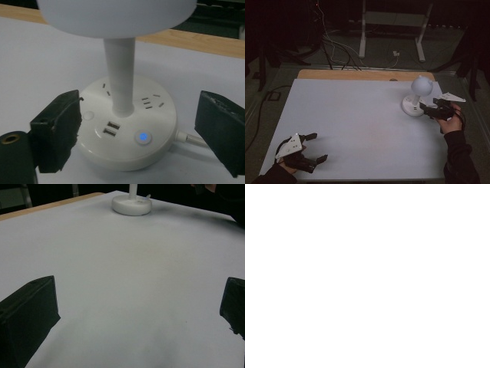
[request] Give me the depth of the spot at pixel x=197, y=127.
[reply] 3.8 inches.
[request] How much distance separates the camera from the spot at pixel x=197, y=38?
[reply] 14.2 inches.
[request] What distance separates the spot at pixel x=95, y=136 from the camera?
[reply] 6.5 inches.
